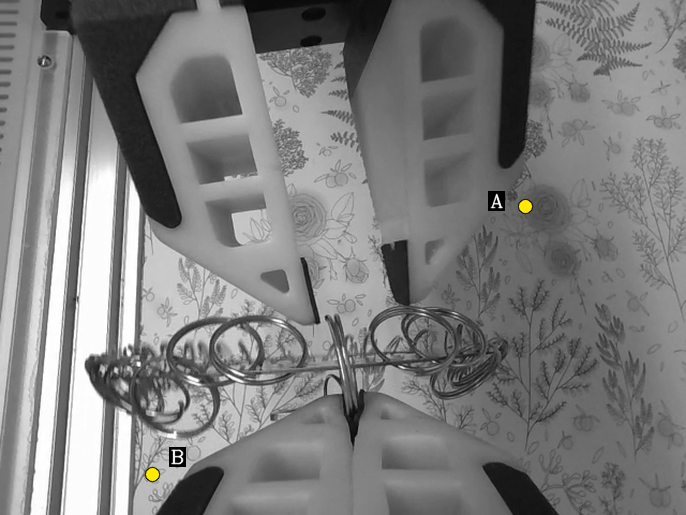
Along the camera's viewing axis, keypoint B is 10.4 in out.
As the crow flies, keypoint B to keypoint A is 12.9 in.
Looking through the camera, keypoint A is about 13.0 in away.
